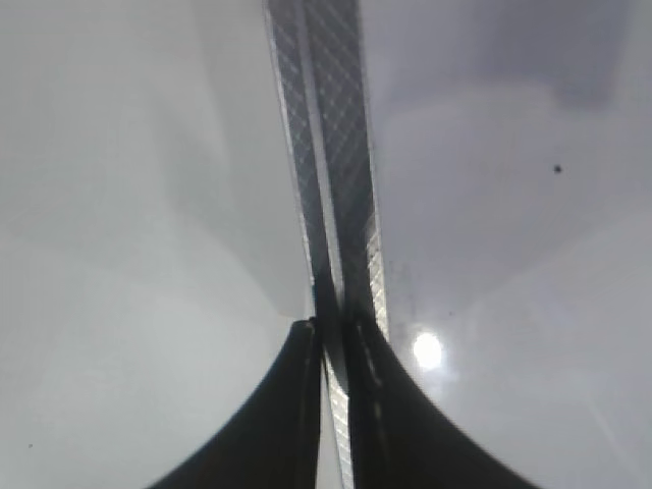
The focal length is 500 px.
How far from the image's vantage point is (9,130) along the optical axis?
0.130m

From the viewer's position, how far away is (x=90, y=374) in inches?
6.53

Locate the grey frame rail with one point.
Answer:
(330, 154)

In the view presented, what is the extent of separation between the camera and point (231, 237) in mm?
144

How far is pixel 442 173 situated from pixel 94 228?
0.099 meters

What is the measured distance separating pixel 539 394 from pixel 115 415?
5.76 inches

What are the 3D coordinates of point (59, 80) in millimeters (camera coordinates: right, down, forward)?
(-65, -36, 124)

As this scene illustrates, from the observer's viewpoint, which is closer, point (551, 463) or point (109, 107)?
point (109, 107)

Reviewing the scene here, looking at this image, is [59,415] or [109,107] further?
[59,415]

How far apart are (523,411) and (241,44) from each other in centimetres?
15.2

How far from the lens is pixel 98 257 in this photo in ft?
0.480

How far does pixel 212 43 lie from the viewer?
121 mm

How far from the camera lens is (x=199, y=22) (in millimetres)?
119

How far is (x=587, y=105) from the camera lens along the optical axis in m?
0.128

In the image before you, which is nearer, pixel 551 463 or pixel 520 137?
pixel 520 137

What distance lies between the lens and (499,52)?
0.405 feet

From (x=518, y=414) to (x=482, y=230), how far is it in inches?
3.02

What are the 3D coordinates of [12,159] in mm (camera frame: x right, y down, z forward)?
(-82, -18, 133)
